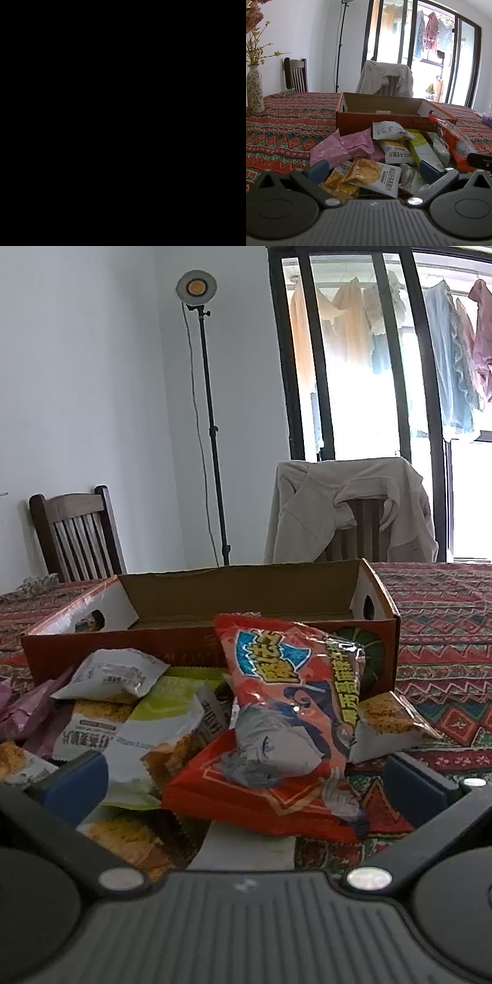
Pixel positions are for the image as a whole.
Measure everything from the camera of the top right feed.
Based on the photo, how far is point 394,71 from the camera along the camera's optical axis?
1.314 metres

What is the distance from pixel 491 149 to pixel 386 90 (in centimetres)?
115.7

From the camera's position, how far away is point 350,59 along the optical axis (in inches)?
76.20

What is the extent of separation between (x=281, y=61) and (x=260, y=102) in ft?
1.644

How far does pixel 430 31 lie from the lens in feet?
7.734

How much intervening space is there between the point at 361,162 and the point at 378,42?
215.5 centimetres

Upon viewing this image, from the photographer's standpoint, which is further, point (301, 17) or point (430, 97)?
point (430, 97)

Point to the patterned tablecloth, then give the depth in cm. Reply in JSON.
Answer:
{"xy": [281, 132], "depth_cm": 33.1}

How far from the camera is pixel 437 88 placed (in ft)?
12.583

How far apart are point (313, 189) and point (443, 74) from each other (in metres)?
4.541

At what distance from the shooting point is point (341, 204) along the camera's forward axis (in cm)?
5.7

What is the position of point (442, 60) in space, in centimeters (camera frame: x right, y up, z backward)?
(214.0, 186.5, -348.3)

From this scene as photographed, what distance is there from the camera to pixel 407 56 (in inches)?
81.78

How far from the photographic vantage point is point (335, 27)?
5.511 ft

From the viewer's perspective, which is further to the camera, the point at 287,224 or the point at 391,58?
the point at 391,58

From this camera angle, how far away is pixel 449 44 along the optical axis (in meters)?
2.603

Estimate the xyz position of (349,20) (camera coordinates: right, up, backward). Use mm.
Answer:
(-302, 1521, -1678)

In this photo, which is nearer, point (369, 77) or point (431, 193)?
point (431, 193)
